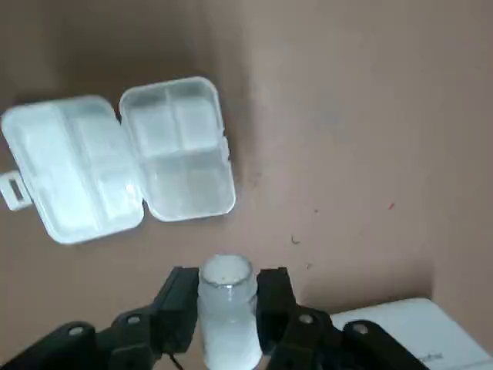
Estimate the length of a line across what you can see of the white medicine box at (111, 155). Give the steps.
Real size ≈ 10.6 cm
Edges: (102, 98), (124, 229)
Apparent size = √((124 - 102)² + (229 - 98)²) = 133 px
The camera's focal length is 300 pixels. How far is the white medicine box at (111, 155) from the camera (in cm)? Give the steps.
Depth = focal length · real size / apparent size = 300 · 10.6 / 133 = 23.9 cm
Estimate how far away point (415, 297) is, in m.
0.341
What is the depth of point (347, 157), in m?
0.272
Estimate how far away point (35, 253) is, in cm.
26.9
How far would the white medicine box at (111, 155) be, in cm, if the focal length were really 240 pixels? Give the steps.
Depth = focal length · real size / apparent size = 240 · 10.6 / 133 = 19.1 cm
